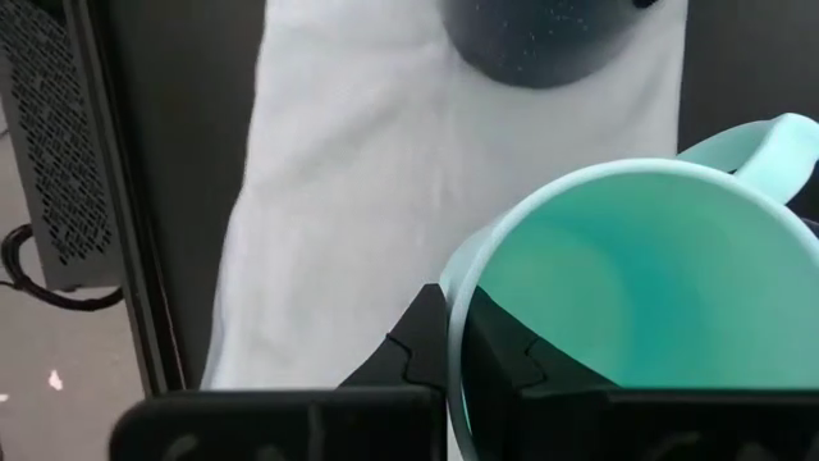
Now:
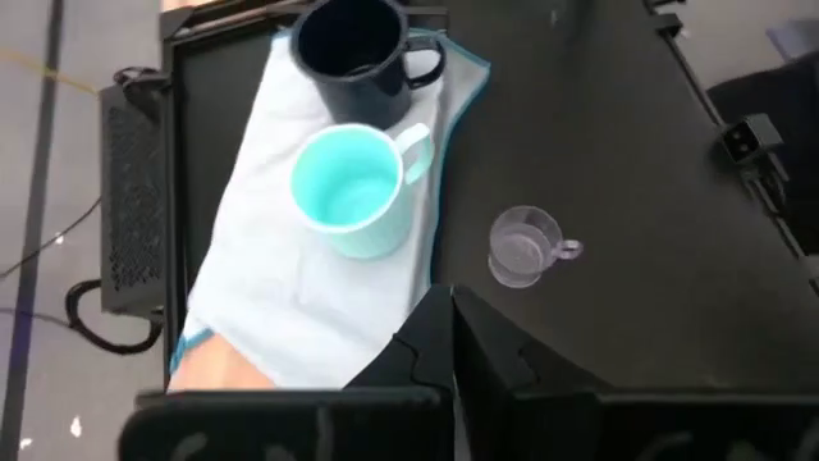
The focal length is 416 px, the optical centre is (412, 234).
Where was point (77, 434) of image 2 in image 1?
[58, 387]
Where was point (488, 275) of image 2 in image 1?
hidden
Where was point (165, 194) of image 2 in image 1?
[105, 164]
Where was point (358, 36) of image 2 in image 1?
out of view
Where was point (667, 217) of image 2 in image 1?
out of view
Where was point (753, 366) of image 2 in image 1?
out of view
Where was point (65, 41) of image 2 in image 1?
out of view
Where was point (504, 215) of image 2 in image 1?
hidden
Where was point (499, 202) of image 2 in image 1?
hidden
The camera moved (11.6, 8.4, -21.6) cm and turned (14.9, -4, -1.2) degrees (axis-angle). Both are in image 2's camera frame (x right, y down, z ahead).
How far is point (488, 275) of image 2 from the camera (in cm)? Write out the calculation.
In image 1: hidden, so can't triangulate
Depth ≈ 50.3 cm
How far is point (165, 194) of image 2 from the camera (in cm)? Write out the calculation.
In image 1: (105, 164)
Lens distortion: small
Without the rotation = (105, 164) rotated by (-14.9, 4, 1.2) degrees = (151, 268)
Parallax in y = 268 - 194 = 74 px
Pixels from centre = 268 - 234 = 34 px
Depth = (focal length × move down - pixels from centre × move ahead) / parallax = (416 × 8.4 - 34 × (-21.6)) / 74 = (3494.4 - (-734.4)) / 74 = 4228.8 / 74 = 57.1 cm
